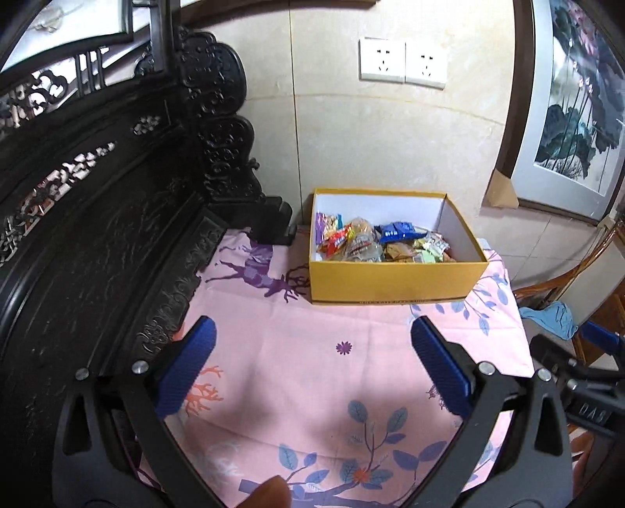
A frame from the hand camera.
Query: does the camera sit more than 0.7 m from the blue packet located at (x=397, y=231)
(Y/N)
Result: N.
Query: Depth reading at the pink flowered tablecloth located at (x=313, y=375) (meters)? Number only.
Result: 0.346
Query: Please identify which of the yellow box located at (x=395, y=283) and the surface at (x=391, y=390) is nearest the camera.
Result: surface at (x=391, y=390)
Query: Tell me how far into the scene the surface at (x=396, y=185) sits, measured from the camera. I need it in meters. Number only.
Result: 0.517
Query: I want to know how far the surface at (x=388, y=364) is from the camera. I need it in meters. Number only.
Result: 0.352
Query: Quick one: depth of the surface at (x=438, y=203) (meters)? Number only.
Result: 0.520
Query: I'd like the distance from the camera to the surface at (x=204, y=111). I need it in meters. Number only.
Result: 0.357
